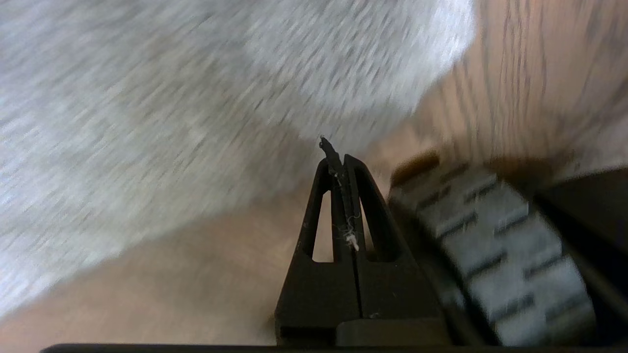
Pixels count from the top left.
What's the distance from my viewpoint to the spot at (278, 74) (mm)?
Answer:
142 millimeters
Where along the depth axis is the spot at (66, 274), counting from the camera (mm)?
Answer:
191 millimeters
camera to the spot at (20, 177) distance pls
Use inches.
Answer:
5.2 inches
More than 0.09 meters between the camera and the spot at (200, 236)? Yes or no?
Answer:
yes
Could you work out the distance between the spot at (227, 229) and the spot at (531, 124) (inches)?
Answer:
11.6 inches
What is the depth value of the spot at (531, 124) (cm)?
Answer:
30.2 centimeters
